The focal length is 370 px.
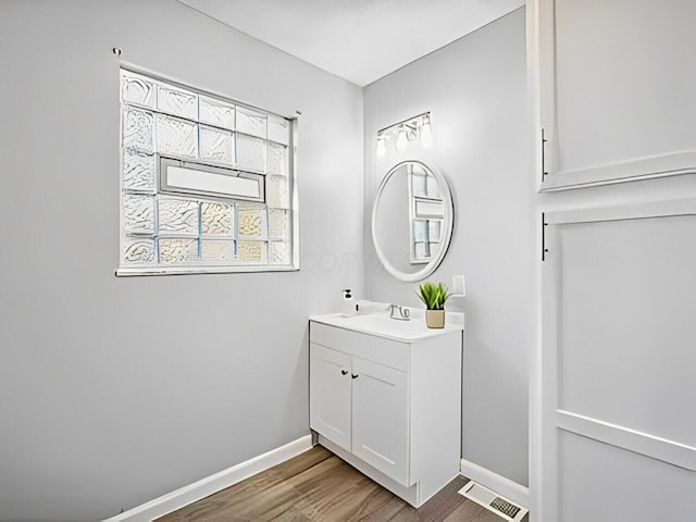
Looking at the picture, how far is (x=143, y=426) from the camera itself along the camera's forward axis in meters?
1.76

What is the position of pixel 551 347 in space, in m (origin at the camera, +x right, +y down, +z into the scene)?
(0.75, 0.32, 1.36)

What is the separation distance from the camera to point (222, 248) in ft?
6.99

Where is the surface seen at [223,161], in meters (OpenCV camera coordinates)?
(-0.71, -0.57, 2.11)

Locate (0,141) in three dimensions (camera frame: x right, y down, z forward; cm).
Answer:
(-132, -45, 141)

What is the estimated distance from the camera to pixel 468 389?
212cm

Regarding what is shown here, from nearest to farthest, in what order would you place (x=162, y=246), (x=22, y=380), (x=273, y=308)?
1. (x=22, y=380)
2. (x=162, y=246)
3. (x=273, y=308)

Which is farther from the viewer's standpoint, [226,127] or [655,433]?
[226,127]

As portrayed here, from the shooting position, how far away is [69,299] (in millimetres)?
1560

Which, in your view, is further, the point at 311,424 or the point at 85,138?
the point at 311,424

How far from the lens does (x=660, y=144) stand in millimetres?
1121

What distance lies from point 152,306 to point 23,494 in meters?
0.84

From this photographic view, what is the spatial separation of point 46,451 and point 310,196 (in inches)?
71.6

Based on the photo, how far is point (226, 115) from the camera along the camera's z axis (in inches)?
84.1

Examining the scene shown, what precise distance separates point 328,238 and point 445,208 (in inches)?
31.8

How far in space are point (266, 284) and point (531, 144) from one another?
1.55 m

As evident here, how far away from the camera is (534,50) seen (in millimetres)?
1412

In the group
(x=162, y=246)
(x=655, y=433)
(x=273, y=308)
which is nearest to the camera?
(x=655, y=433)

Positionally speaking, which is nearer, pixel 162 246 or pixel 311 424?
pixel 162 246

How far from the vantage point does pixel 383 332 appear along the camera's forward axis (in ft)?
6.55

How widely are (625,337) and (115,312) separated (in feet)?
6.59

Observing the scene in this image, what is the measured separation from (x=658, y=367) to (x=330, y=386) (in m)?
1.62

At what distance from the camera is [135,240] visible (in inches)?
71.4
